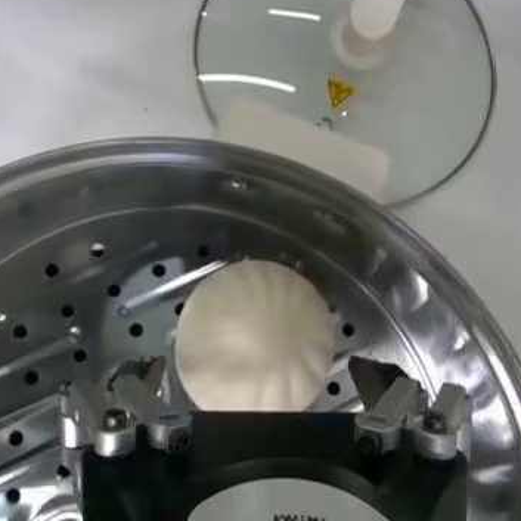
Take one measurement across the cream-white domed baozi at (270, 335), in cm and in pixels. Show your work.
Physical size ≈ 7.0 cm
Edges: (176, 335), (332, 335)
Size in pixels = 332 - 176 = 156 px
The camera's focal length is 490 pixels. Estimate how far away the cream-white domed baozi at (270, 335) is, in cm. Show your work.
Distance = focal length × physical size / size in pixels = 490 × 7.0 / 156 = 22.0 cm
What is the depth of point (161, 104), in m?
0.431
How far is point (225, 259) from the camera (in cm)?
25.2
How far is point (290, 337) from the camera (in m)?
0.209
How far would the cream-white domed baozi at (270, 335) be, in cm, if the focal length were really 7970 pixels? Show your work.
Distance = focal length × physical size / size in pixels = 7970 × 7.0 / 156 = 357.6 cm
